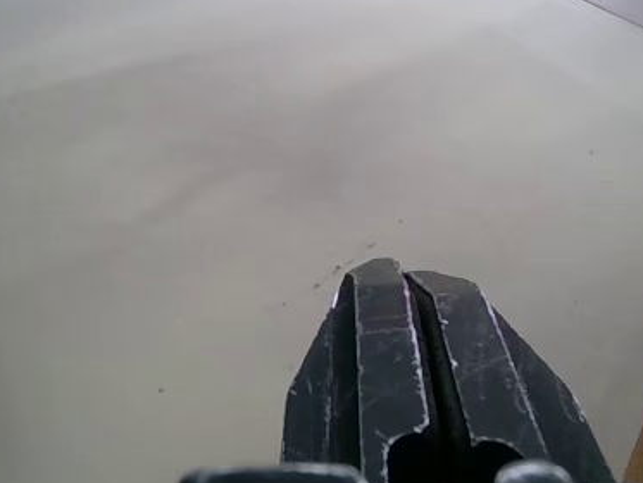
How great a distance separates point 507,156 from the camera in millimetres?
292

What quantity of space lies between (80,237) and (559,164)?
0.213 meters

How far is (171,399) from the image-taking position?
239 mm

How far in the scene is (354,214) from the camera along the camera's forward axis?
0.933 ft

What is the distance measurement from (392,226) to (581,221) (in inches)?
2.88

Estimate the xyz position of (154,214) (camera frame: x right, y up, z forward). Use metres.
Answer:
(-0.075, 0.012, 0.312)

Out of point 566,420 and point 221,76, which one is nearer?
point 566,420

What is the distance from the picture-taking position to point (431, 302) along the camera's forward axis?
0.266ft

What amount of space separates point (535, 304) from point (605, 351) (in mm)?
29

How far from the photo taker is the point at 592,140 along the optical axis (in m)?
0.288

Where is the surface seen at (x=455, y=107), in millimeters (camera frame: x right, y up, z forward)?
(64, 63, 324)

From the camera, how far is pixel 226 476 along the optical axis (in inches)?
2.41

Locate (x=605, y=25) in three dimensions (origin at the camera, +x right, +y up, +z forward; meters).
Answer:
(0.147, 0.112, 0.347)

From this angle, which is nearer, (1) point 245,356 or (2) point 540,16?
(1) point 245,356

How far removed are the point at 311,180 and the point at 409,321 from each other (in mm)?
233

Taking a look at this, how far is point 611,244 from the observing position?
243 millimetres

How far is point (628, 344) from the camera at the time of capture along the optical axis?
0.213 meters

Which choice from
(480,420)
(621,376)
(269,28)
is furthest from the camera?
(269,28)

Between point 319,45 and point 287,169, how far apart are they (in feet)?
0.360

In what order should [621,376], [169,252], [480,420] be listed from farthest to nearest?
[169,252] > [621,376] > [480,420]

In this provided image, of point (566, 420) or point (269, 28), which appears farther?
point (269, 28)

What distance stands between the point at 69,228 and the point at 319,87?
143 mm

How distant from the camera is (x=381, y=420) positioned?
64mm
